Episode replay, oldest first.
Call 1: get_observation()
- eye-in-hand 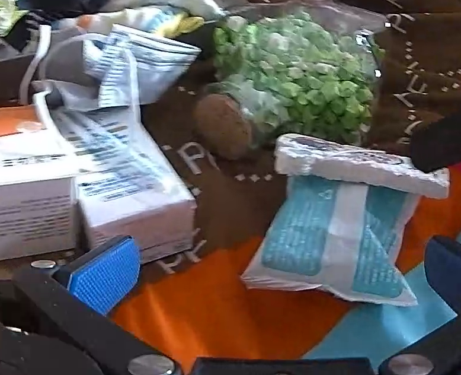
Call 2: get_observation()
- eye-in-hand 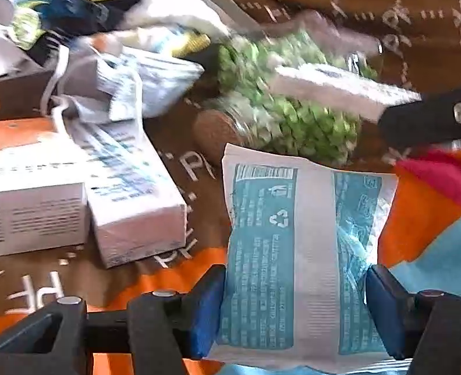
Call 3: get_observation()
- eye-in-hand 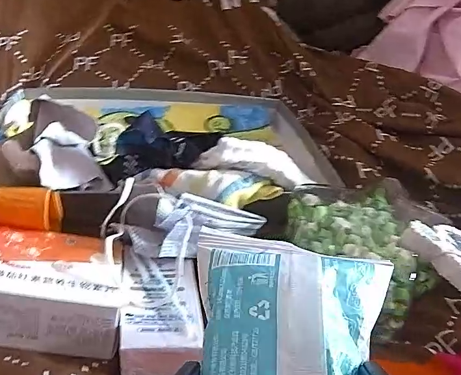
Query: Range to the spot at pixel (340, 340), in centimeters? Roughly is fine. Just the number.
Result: 14
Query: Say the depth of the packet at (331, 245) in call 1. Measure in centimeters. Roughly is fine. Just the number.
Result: 19
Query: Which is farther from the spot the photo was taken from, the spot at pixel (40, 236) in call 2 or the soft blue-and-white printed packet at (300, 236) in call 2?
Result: spot at pixel (40, 236) in call 2
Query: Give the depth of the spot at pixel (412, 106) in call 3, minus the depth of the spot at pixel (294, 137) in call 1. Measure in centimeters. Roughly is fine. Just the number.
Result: 36
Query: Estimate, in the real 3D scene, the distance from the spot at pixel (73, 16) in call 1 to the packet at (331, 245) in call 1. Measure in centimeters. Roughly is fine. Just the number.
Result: 24
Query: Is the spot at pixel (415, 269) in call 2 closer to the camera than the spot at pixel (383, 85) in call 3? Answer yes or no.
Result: yes
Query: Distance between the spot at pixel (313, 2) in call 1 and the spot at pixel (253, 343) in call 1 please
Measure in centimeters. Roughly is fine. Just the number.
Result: 28
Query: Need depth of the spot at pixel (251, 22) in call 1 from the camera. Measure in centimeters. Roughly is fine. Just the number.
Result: 34
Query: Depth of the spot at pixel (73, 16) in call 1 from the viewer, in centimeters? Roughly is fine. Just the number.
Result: 29
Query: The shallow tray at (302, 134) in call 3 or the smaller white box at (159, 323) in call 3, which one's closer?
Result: smaller white box
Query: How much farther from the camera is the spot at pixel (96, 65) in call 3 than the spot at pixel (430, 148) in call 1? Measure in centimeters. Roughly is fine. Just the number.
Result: 51
